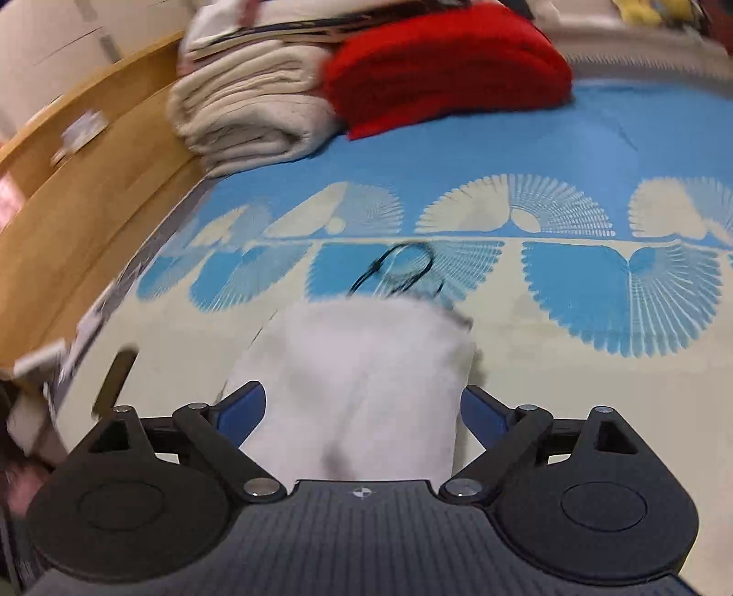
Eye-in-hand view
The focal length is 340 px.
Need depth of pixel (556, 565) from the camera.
35 millimeters
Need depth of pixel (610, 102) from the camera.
542 millimeters
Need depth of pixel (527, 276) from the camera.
359 millimeters
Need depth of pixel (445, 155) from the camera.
607 millimeters
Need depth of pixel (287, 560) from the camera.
40 millimeters
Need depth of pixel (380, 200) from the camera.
577 millimeters
